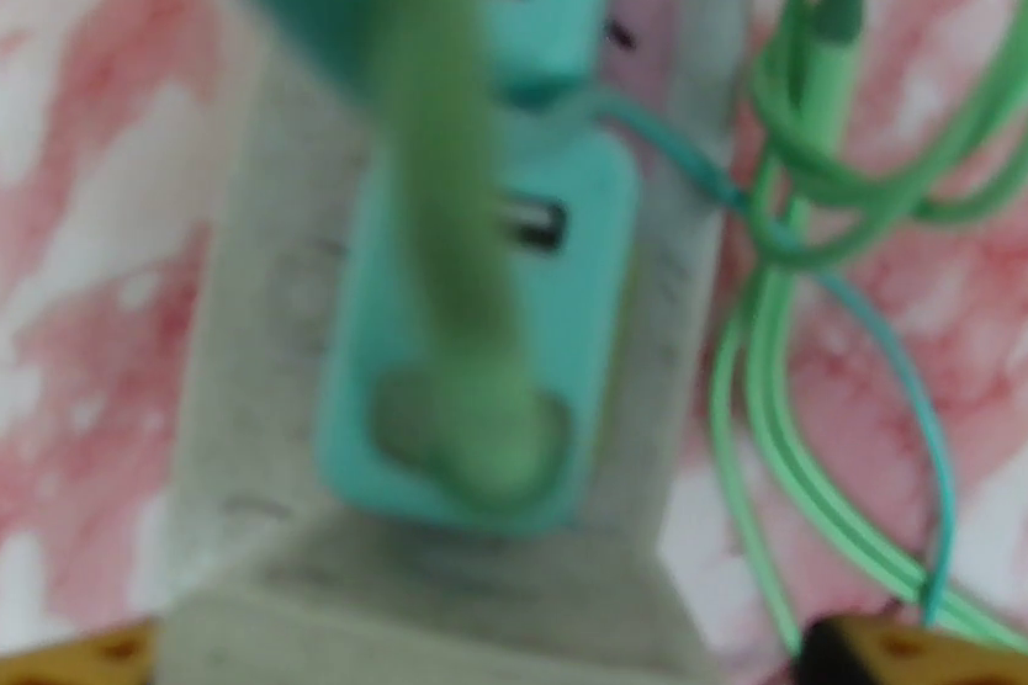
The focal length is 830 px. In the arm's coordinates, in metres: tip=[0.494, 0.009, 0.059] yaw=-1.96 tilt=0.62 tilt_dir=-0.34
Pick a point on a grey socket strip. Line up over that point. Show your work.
Grey socket strip: pixel (462, 651)
Spot straight below the gripper: (530, 681)
Error right in the image ≈ -0.005 m
Error up in the image ≈ 0.014 m
Image right, in the arm's axes = (cos(yaw), sin(yaw)) = (cos(-1.96), sin(-1.96)) = (-0.379, -0.925)
Image up, in the arm's axes = (-sin(yaw), cos(yaw)) = (0.925, -0.379)
Move = error right · image right + error up · image up = -0.005 · (-0.379, -0.925) + 0.014 · (0.925, -0.379) = (0.015, -0.001) m
New position = tip + move = (0.494, 0.009) + (0.015, -0.001) = (0.509, 0.008) m
Distance to move = √(0.015² + (-0.001)²) = 0.015 m
Already lined up (within 0.02 m)? 0.015 < 0.02, so yes
